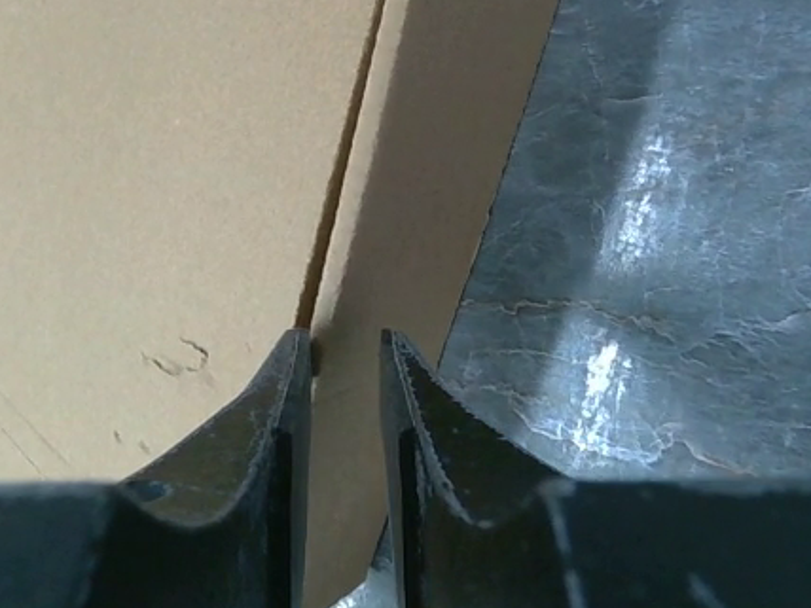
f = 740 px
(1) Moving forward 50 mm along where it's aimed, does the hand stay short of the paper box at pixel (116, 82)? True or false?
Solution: True.
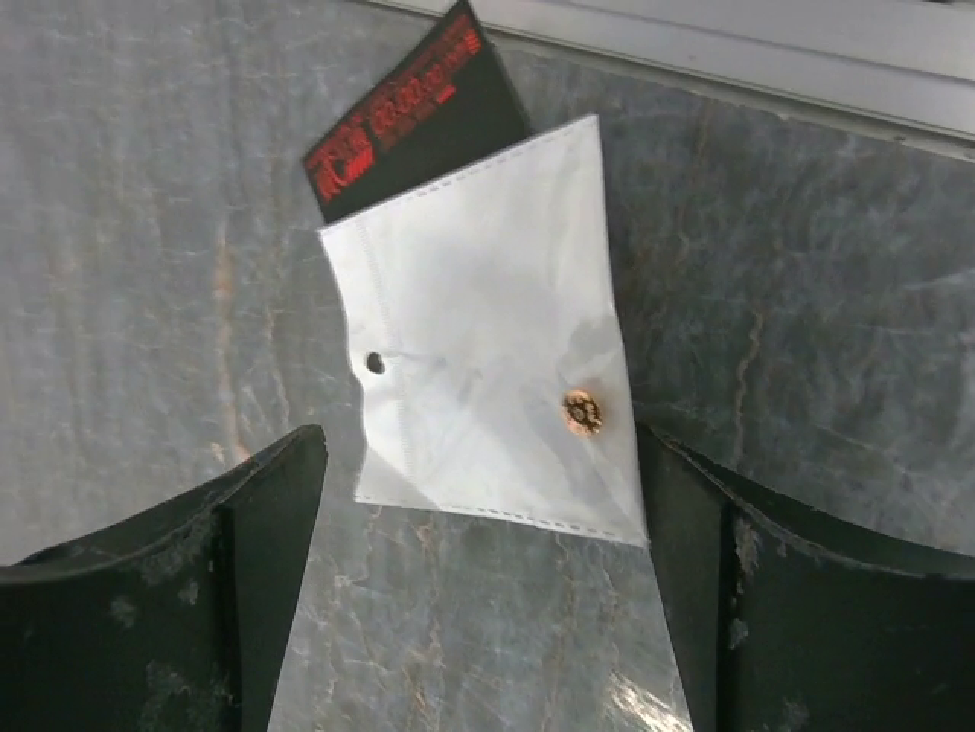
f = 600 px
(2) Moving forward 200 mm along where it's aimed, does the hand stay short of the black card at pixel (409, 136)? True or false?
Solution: False.
